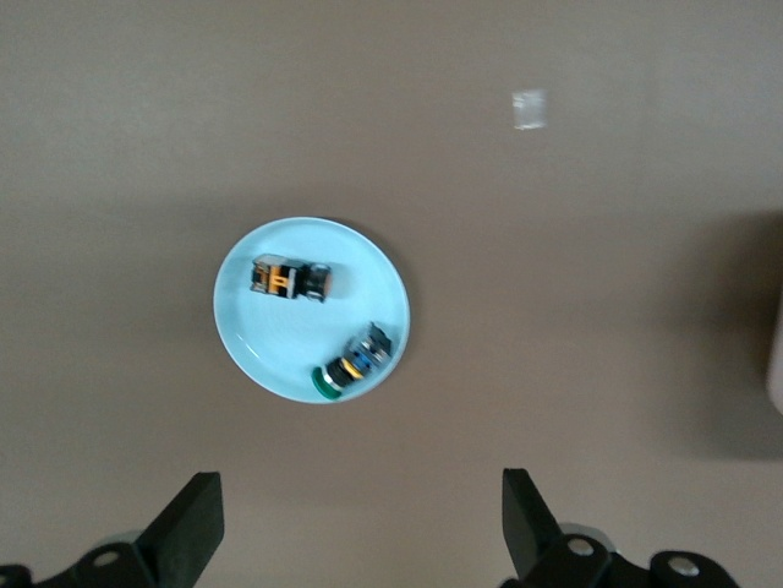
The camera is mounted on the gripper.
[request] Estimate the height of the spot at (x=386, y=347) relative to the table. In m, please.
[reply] 0.022
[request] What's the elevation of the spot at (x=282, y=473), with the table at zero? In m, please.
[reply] 0.000
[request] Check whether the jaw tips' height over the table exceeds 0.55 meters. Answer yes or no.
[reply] no
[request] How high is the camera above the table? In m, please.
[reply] 0.431
